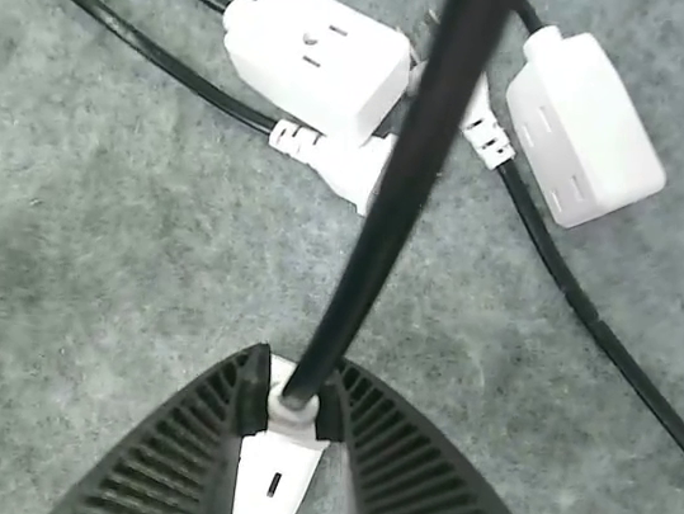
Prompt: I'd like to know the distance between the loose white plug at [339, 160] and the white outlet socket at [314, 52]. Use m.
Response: I'd say 0.031 m.

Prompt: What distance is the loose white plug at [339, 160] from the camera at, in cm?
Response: Approximately 17.4 cm.

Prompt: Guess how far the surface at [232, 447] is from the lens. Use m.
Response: Looks like 0.100 m.

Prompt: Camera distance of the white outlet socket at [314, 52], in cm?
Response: Maybe 16.3 cm.

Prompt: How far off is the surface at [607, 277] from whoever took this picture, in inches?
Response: Roughly 7.3 in.

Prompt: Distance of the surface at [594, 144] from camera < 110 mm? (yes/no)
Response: No

